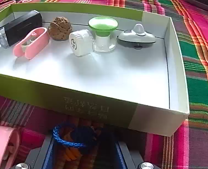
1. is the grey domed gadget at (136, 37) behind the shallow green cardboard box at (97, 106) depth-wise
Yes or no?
Yes
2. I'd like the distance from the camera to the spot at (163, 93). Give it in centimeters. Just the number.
15.8
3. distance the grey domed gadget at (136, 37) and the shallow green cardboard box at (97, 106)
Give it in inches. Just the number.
4.0
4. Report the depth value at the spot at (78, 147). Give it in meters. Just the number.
0.109
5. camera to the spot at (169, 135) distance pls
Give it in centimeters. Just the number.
12.6
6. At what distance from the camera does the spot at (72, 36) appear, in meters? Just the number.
0.175
